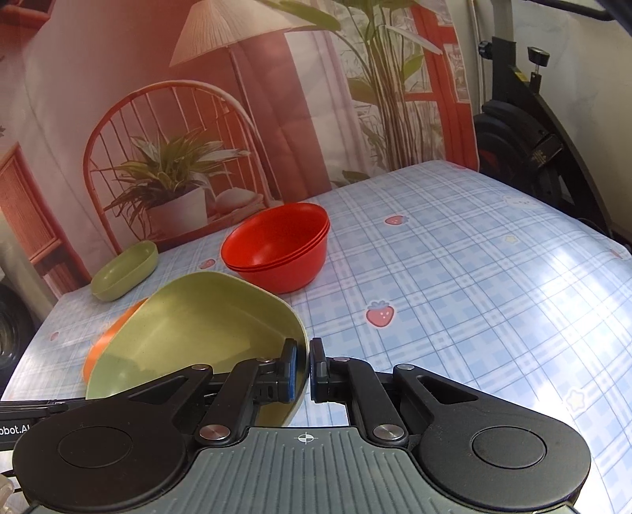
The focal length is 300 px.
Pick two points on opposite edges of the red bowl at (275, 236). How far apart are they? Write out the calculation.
True size ≈ 11.9 cm
Opposite edges: (220, 253), (328, 219)
Apparent size = √((328 − 220)² + (253 − 219)²) = 113 px
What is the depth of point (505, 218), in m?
0.295
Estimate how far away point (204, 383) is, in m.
0.083
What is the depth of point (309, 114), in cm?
53.4
